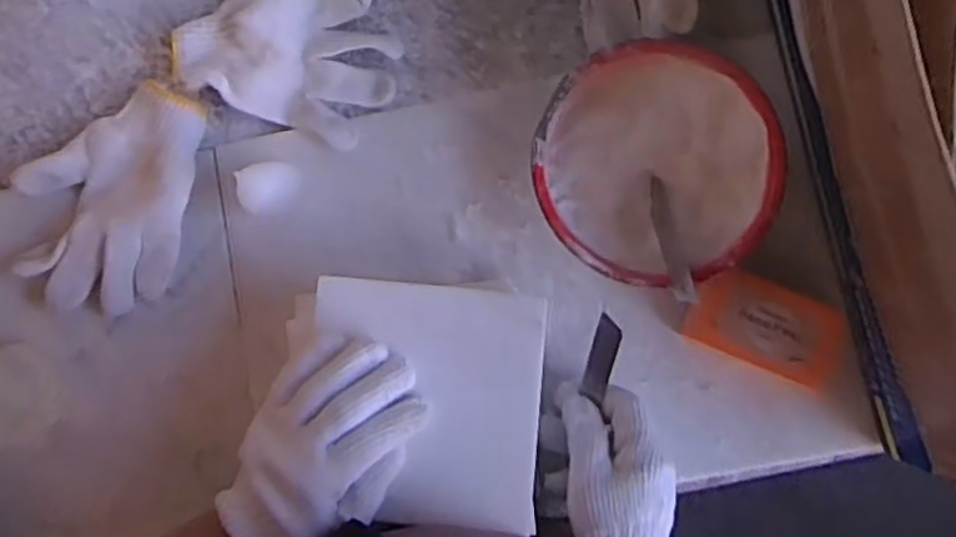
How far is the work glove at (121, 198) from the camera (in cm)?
62.3
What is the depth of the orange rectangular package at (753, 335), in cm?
57.8
